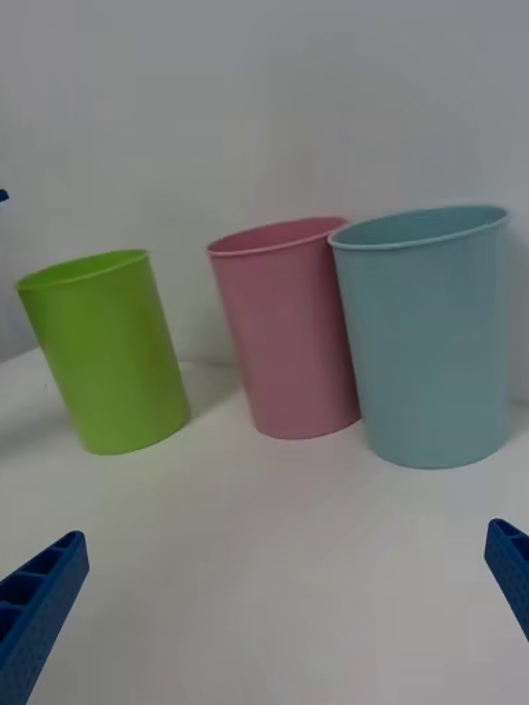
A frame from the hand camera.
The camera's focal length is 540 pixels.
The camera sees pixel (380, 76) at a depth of 20.2 inches.
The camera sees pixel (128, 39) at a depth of 26.7 inches.
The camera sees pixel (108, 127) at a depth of 30.5 inches.
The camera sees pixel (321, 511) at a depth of 19.3 inches.
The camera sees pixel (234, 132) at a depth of 25.5 inches.
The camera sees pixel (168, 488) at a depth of 22.8 inches.
